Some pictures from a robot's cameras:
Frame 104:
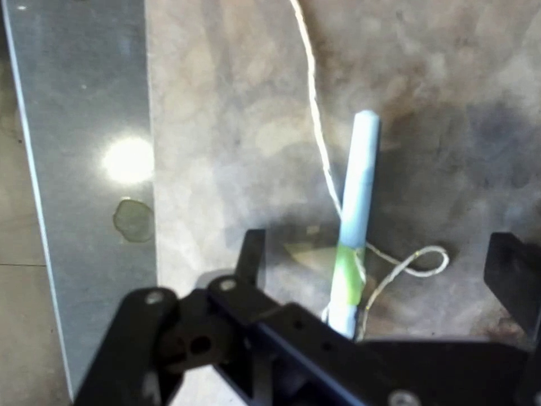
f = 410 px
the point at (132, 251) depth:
17 centimetres
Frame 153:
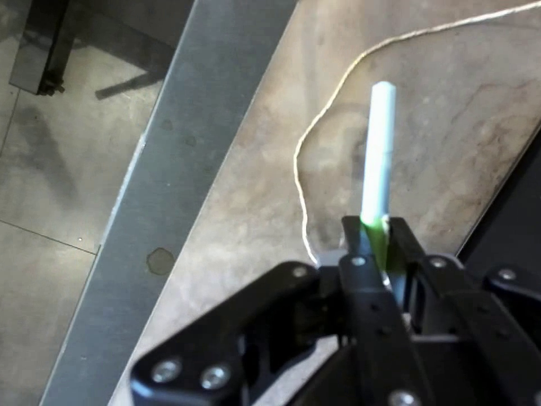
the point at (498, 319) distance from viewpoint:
9 centimetres
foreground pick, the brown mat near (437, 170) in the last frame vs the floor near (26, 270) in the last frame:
the brown mat
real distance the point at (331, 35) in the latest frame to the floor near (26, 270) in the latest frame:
122 centimetres
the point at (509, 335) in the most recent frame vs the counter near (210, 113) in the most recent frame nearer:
the point at (509, 335) in the most recent frame
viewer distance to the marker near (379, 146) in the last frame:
16 centimetres
